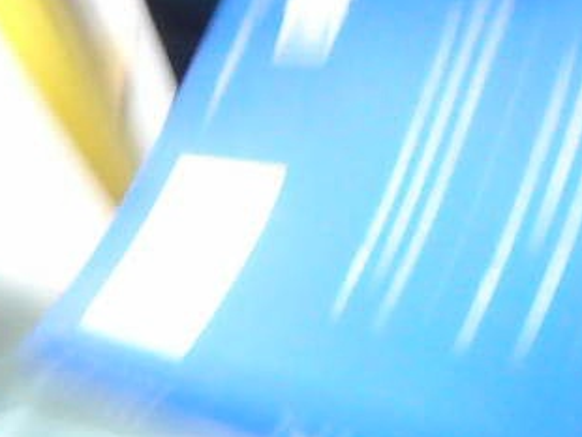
**Question:** Find the distance between point (367, 4) and the camera. Use centimetres.
**Answer:** Approx. 22.9cm.

**Question:** Compute the depth of point (134, 280) in camera coordinates. Use centimetres.
**Answer:** Approx. 23.0cm.

**Question:** For this image, determine the depth of point (100, 301). Use centimetres.
**Answer:** Approx. 23.0cm.

**Question:** What's farther from the viewpoint: point (573, 370) or point (522, 92)?
**Answer:** Point (522, 92).

**Question:** How far is point (329, 302) from me, looking through this camera? Use centimetres.
**Answer:** Approx. 19.1cm.

